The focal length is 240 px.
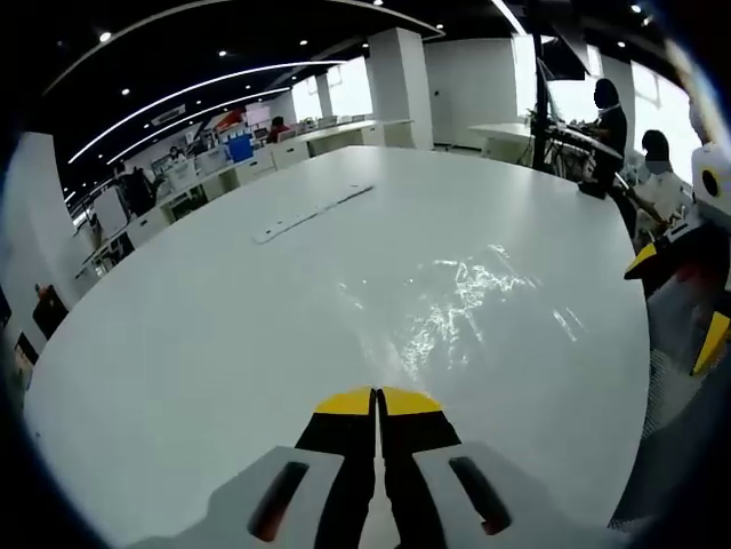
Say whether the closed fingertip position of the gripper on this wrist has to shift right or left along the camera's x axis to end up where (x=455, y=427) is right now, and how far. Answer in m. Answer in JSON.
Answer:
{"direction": "right", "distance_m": 0.063}

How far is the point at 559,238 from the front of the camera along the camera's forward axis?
11.48 inches

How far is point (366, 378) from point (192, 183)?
7.140ft

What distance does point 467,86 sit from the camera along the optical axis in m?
3.11

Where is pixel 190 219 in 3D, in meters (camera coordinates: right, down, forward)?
(-0.632, -0.188, 0.655)

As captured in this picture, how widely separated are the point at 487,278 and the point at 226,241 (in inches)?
18.32

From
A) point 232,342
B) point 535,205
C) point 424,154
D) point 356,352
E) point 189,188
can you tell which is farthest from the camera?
point 189,188

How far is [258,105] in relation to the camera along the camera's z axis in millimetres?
5036

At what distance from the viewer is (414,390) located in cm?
16.8

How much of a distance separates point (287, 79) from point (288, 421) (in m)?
7.26

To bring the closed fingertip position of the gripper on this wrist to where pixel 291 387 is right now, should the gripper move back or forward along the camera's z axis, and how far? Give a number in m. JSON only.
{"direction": "forward", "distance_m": 0.057}

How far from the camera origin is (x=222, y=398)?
0.17 m

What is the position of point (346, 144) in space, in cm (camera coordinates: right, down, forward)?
(-30.5, -162.5, 274.8)

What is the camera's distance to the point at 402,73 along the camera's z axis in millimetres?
3068

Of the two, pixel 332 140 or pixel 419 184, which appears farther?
pixel 332 140

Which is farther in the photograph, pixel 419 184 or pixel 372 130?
pixel 372 130

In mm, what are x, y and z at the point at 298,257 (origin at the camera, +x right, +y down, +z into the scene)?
(-104, -22, 337)

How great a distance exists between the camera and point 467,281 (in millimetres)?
252

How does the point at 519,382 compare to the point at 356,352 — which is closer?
the point at 519,382

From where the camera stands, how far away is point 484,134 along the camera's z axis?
5.444ft

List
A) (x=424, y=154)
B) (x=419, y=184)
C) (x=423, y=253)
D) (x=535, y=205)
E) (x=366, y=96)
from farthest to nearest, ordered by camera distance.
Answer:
(x=366, y=96) → (x=424, y=154) → (x=419, y=184) → (x=535, y=205) → (x=423, y=253)

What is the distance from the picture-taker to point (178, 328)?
0.25 meters

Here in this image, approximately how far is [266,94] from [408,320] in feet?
24.64

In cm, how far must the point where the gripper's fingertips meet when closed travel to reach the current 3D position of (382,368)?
7.1

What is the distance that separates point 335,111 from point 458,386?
6.33 metres

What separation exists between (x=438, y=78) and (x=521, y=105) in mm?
1654

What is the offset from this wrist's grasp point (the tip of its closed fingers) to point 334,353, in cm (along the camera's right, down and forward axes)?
(-3.0, 2.2, 8.1)
